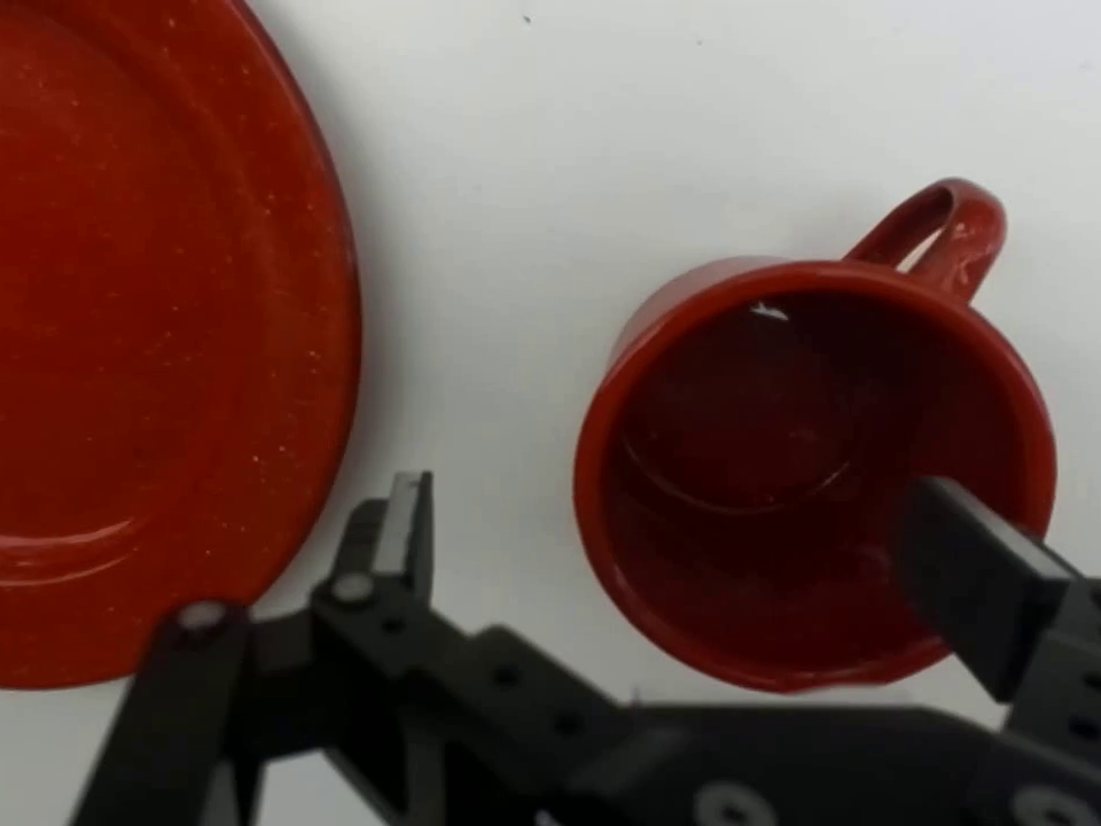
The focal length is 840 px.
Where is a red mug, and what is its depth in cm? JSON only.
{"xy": [813, 382], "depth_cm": 24.2}
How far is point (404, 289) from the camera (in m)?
0.251
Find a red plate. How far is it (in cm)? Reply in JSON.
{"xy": [110, 199], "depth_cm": 25.3}
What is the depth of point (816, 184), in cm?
23.0
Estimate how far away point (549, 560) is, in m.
0.269
